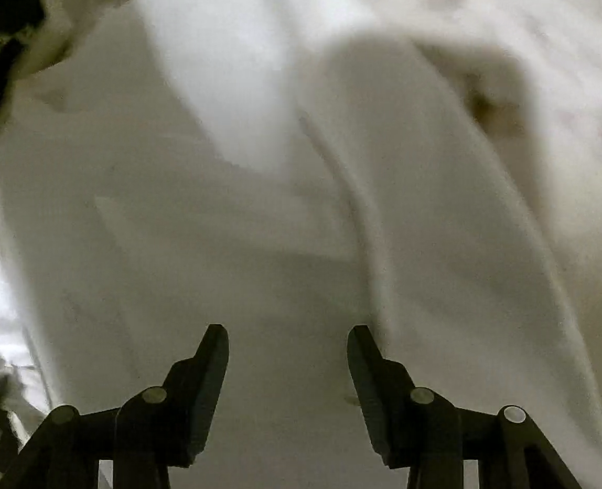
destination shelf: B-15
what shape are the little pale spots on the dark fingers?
round

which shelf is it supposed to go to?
shelf B-15

What's the depth to point [78, 200], in mm?
135 millimetres

What distance is the white garment at [211, 235] from the camera at, in mm?
124 millimetres

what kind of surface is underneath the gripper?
it's a pale, softly creased fabric surface.

Order point [125, 441] and point [303, 333] by distance to the camera: which is closest?
point [125, 441]

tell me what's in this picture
two black gripper fingers reach in from the bottom over a big piece of white cloth with folds and shadows.

From the white garment at [211, 235], how far is point [120, 199], in mm?
51 millimetres

